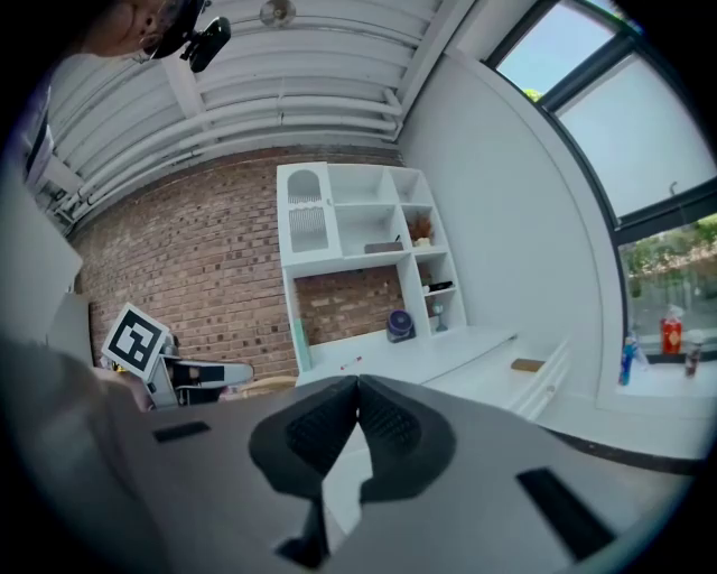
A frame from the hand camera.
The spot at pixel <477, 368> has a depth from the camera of 21.3 inches.
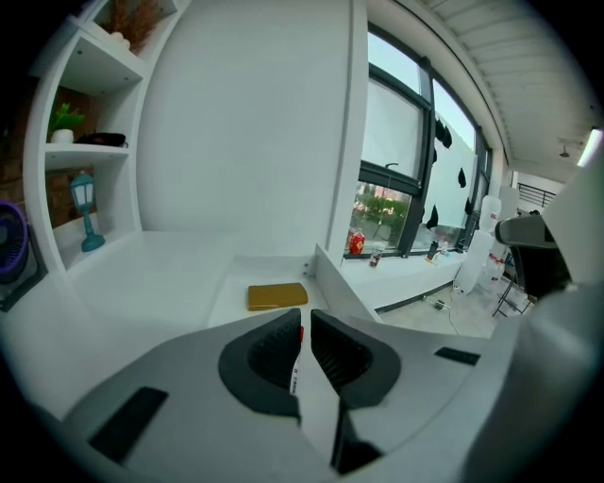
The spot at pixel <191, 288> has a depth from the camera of 7.1 inches.
